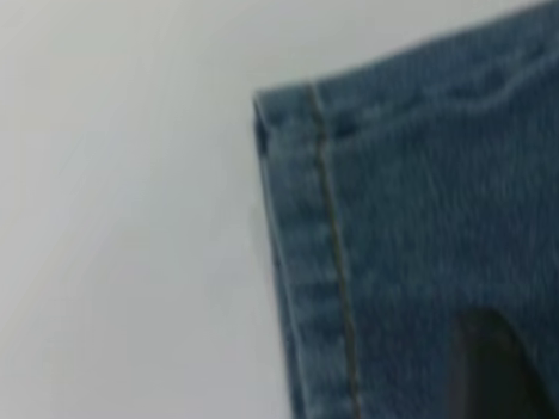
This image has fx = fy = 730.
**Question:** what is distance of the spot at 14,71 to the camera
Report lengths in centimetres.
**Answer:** The camera is 24.6 cm from the spot at 14,71.

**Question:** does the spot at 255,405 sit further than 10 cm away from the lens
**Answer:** yes

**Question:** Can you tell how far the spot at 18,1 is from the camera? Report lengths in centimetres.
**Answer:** Depth: 25.2 cm.

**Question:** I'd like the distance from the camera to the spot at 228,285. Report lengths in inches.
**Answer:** I'd say 8.6 in.

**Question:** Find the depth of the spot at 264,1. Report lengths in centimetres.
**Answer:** 23.6 cm.

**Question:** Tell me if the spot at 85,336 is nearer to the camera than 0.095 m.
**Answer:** no

